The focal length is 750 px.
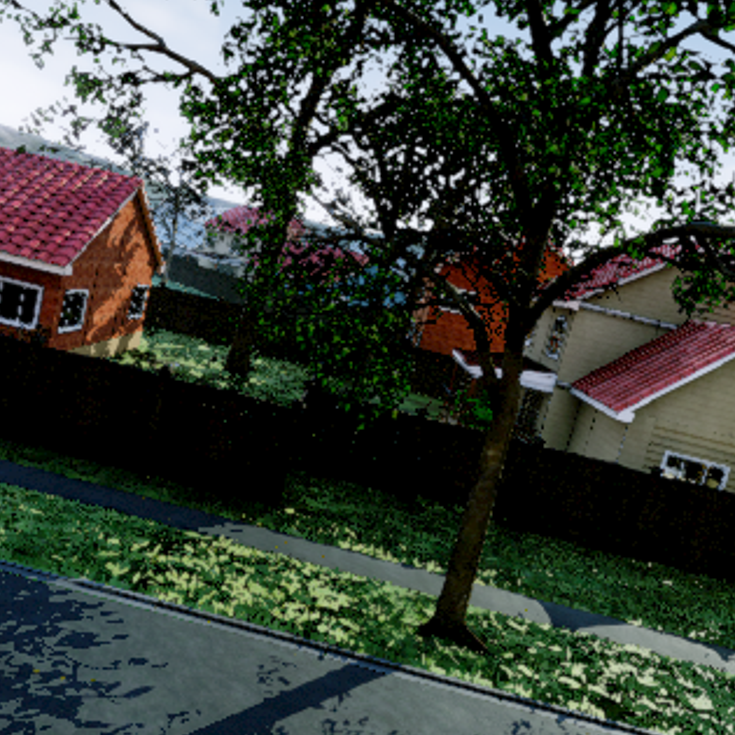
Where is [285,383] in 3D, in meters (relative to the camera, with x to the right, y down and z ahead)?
(-3.82, 0.71, 33.43)

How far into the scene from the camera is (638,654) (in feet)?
48.4

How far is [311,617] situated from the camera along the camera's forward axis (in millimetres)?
12774

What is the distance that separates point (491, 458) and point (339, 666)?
4259 millimetres

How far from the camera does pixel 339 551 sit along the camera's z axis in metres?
15.8

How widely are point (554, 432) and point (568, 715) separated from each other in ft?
57.5

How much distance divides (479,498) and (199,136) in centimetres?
760

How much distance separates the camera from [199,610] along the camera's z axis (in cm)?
1197

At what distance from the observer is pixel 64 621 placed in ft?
34.9

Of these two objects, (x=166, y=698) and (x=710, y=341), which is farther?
(x=710, y=341)

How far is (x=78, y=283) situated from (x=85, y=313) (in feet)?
5.31

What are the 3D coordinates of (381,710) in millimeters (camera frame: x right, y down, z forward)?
(145, 4855, 10712)

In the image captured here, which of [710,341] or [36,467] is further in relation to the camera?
[710,341]

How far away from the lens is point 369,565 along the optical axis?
15.5m

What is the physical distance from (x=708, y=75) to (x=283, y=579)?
1077 centimetres

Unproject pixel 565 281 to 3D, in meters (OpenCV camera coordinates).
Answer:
(2.93, -1.31, 11.56)

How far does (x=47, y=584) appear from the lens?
11.6 meters

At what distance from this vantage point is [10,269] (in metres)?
22.5

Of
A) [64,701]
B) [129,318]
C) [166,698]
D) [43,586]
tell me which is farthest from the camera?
[129,318]

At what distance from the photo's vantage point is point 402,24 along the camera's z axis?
1044 inches

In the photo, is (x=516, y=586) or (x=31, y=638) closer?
(x=31, y=638)

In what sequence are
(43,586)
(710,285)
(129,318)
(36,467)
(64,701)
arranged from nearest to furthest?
(64,701) → (43,586) → (710,285) → (36,467) → (129,318)

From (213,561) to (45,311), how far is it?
12748 mm
